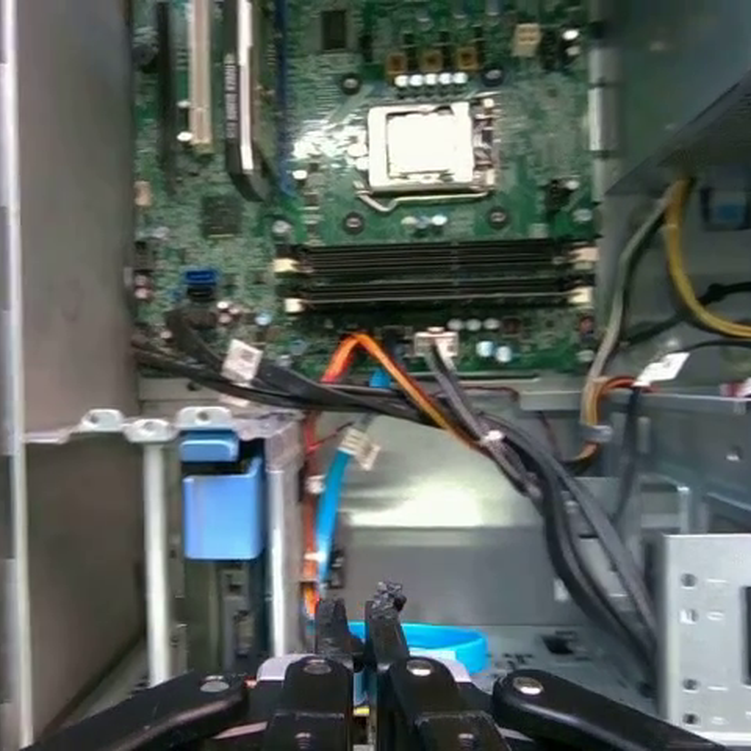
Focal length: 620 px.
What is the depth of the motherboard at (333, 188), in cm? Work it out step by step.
Physical size: about 24.4 cm
Edge pixels: (135, 188), (590, 188)
Size in the image = 590 - 135 = 455 px
Distance = focal length * physical size / size in the image = 620 * 24.4 / 455 = 33.2 cm
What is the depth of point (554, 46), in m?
0.32
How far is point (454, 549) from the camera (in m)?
0.34
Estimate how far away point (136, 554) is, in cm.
34.3
